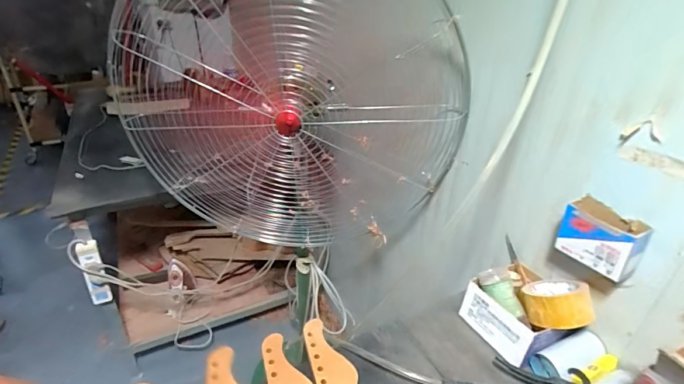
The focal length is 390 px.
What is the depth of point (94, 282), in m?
1.218
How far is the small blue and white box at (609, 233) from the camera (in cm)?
63.3
